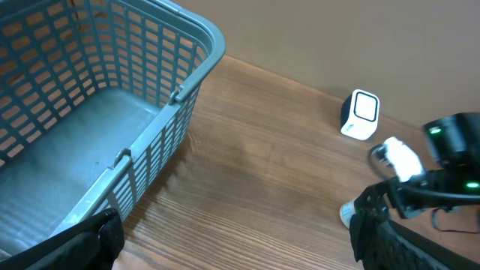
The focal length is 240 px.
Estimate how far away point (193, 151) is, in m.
0.577
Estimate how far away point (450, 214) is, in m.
0.660
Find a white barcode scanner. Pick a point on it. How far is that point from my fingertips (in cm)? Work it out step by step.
Where the fingertips would meet: pixel (238, 221), depth ≈ 9.5 cm
White barcode scanner: pixel (361, 107), depth ≈ 70.1 cm
Ahead = object depth − fingertip depth = 70.1 − 9.5 = 60.6 cm
Right of the fingertips ≈ 34.8 cm
Down from the fingertips ≈ -11.4 cm
Straight-line distance = √(ahead² + right² + down²) = √(60.6² + 34.8² + (-11.4)²) = 70.8 cm
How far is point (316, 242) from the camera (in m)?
0.526
